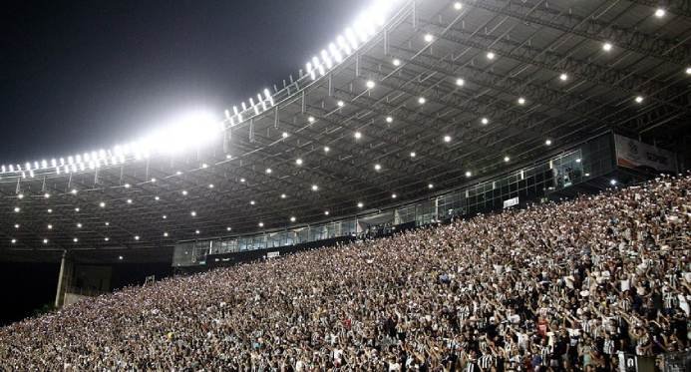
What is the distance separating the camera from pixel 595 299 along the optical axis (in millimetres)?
12219

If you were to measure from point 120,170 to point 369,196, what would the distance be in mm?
17740

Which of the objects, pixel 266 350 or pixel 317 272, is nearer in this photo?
pixel 266 350

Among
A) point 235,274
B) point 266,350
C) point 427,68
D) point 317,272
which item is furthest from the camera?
point 235,274

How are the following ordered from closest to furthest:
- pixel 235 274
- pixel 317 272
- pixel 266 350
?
pixel 266 350
pixel 317 272
pixel 235 274

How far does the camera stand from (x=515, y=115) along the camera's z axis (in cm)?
2789

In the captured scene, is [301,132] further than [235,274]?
No

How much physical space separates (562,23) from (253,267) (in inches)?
997

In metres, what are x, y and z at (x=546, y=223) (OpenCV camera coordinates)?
(7.59, 1.43, 21.59)

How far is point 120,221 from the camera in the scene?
168 feet

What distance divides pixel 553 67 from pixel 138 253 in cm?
5190

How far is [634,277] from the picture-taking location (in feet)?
40.5

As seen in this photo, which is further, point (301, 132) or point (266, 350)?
point (301, 132)

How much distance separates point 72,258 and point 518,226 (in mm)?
55257

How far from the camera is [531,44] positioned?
21703mm

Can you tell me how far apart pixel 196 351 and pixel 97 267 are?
50.6m

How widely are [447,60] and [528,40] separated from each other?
322 centimetres

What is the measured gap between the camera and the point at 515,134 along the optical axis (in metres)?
30.2

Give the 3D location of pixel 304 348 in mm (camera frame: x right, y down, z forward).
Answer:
(-1292, 5138, 18109)

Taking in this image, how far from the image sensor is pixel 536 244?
19.0m

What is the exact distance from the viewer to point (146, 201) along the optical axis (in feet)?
151

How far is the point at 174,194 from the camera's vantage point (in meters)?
44.3

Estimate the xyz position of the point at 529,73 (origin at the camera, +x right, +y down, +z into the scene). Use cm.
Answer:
(767, -468, 2381)
